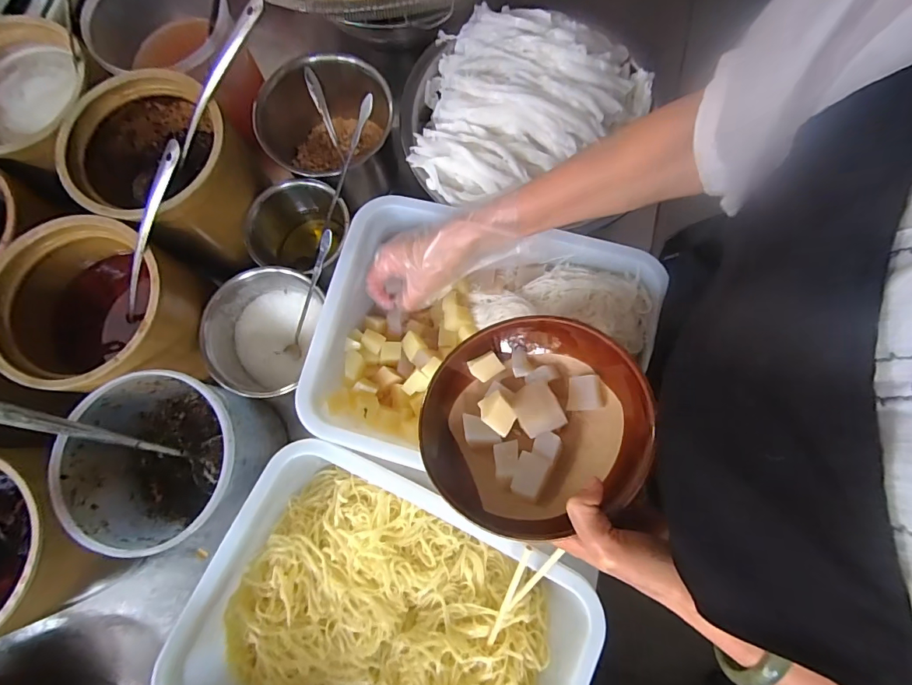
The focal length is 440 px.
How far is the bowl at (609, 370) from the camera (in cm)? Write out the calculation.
Opposite edges: (419, 427), (654, 427)
Real size ≈ 20.0 cm
Size in pixels = 654 − 419 = 235 px
Depth = focal length × real size / size in pixels = 440 × 20.0 / 235 = 37.4 cm
